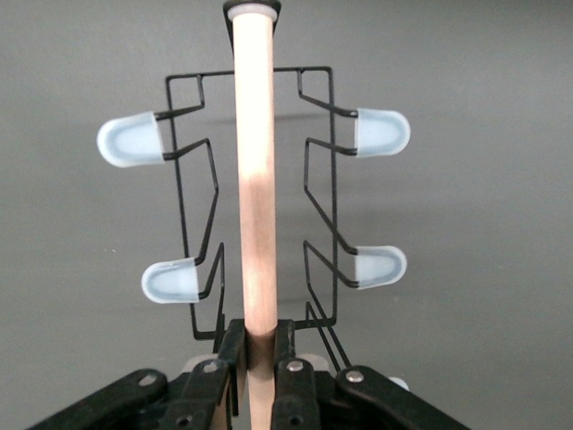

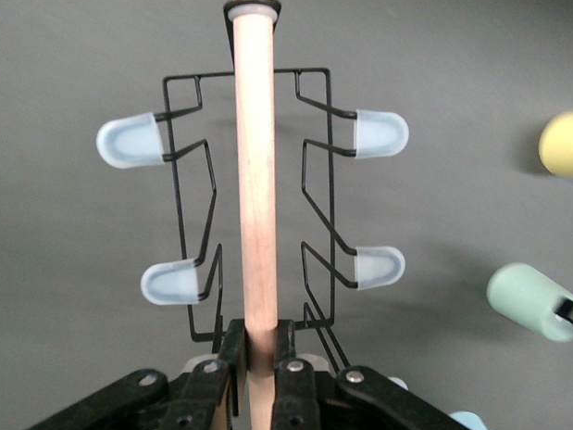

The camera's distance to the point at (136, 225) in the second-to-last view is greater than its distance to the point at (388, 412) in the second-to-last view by 0.363 m.
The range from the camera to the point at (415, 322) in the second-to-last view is 0.517 m.
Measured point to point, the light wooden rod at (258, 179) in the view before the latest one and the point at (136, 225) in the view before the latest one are 0.367 m apart.
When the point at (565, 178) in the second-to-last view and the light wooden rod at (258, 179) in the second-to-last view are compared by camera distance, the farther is the point at (565, 178) in the second-to-last view.
